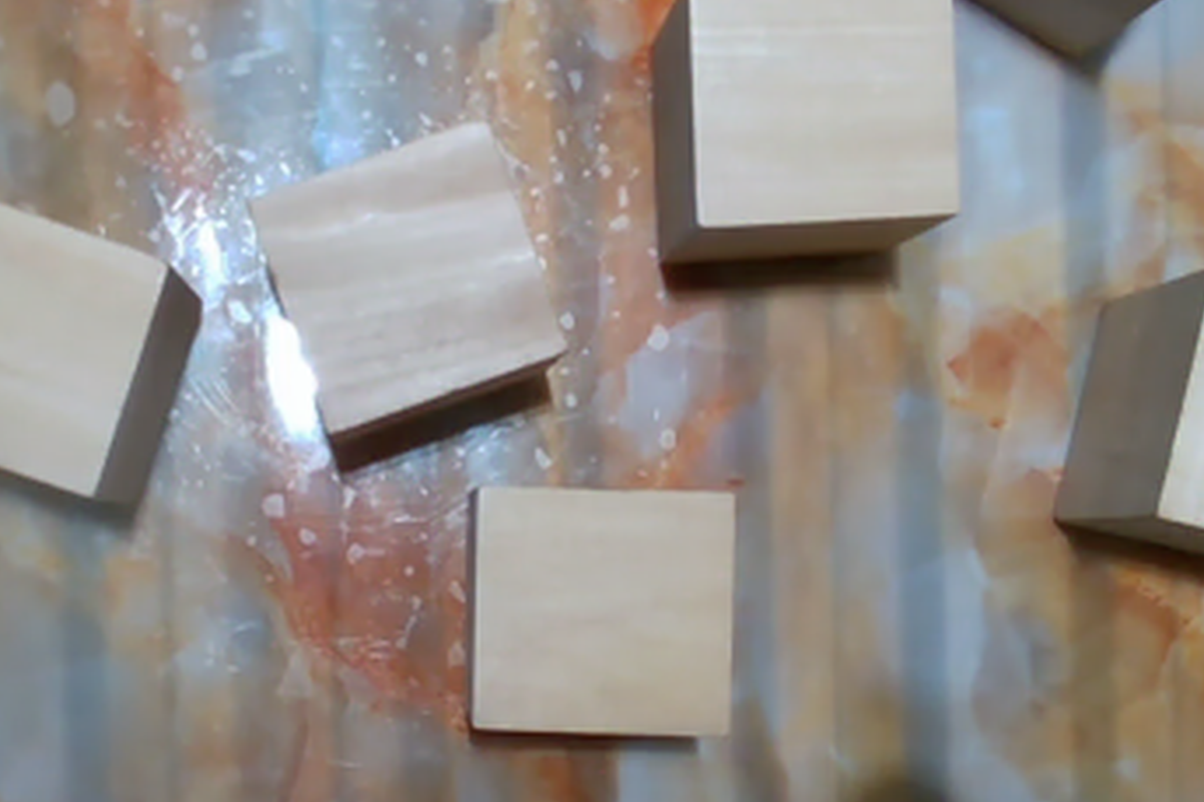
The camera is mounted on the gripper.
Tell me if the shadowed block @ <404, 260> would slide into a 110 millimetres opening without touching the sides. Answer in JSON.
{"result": true}
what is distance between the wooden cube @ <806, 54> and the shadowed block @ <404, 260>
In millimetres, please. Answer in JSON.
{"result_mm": 104}
